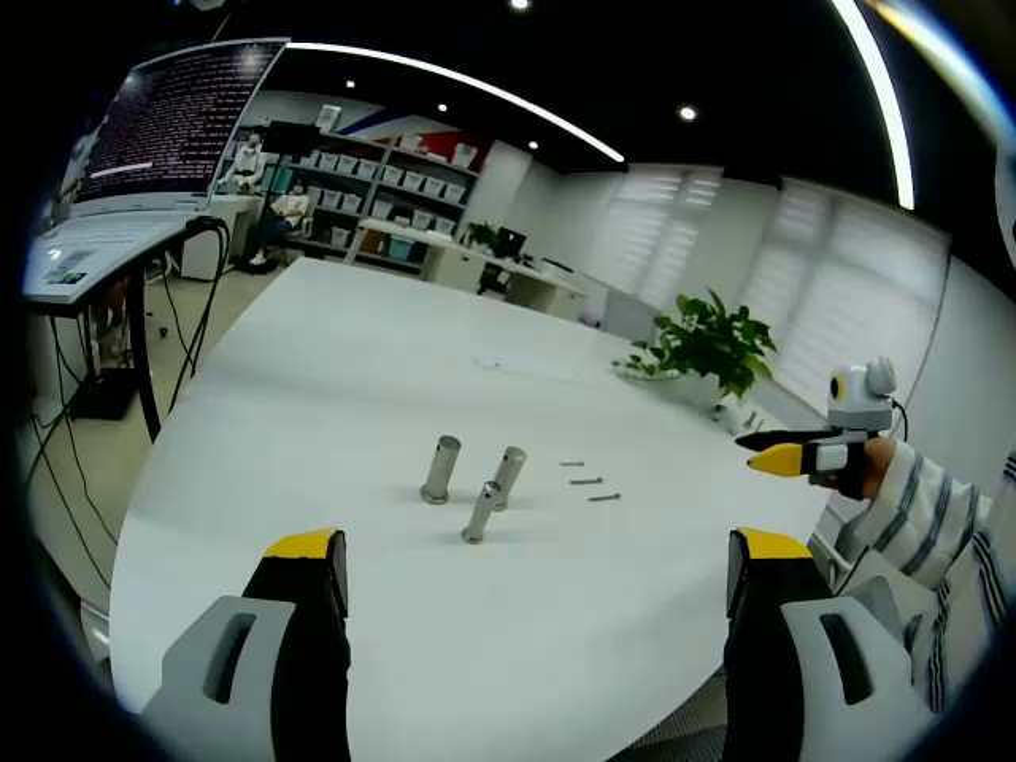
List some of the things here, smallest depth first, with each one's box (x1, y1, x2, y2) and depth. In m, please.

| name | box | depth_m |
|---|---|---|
| metal cylinder | [462, 481, 500, 545] | 0.277 |
| metal cylinder | [419, 435, 460, 505] | 0.294 |
| metal cylinder | [492, 446, 527, 511] | 0.297 |
| white desk | [111, 259, 827, 762] | 0.305 |
| green potted plant | [613, 291, 776, 405] | 0.840 |
| white desk | [346, 217, 586, 322] | 2.843 |
| white window blind | [586, 167, 719, 310] | 3.238 |

